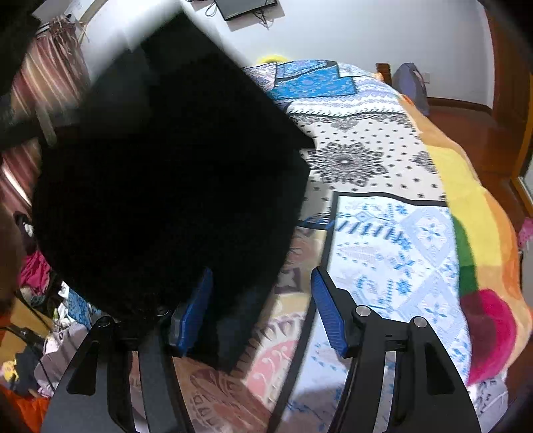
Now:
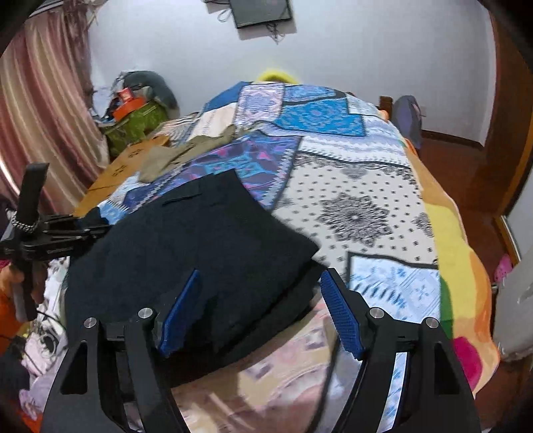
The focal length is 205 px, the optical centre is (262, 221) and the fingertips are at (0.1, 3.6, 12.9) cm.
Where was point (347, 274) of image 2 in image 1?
[333, 213]
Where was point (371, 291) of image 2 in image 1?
[363, 228]
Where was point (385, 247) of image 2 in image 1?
[380, 185]
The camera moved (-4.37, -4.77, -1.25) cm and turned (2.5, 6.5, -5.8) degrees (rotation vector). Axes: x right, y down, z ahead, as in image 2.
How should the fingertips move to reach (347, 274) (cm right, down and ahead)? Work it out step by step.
In image 1: (333, 213)
Lens distortion: too large to triangulate
Depth ≈ 18.7 cm
Right of the camera ≈ 8.5 cm
Down from the camera ≈ 5.3 cm
Offset = (right, down, depth) - fingertips = (8.5, 5.3, 18.7) - (0.1, 3.6, 12.9) = (8.4, 1.7, 5.8) cm
If I closed now, would that point be between the fingertips? no
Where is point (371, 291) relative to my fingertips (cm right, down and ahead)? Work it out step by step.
In image 1: (363, 228)
Lens distortion: too large to triangulate
Depth ≈ 16.9 cm
Right of the camera ≈ 10.6 cm
Down from the camera ≈ 6.8 cm
Offset = (right, down, depth) - fingertips = (10.6, 6.8, 16.9) - (0.1, 3.6, 12.9) = (10.5, 3.2, 4.0) cm
If I closed now, would that point be between the fingertips? no
